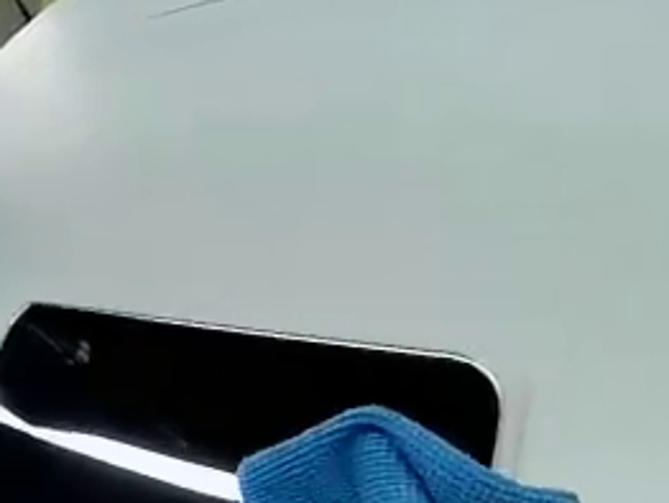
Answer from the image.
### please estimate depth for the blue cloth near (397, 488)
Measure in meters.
0.097 meters

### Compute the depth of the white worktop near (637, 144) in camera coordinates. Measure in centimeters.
19.7 centimeters

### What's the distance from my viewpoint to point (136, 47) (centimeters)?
43.2 centimeters

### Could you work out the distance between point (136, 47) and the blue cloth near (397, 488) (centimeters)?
44.9 centimeters

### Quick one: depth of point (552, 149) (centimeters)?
20.7 centimeters

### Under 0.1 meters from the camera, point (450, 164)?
no

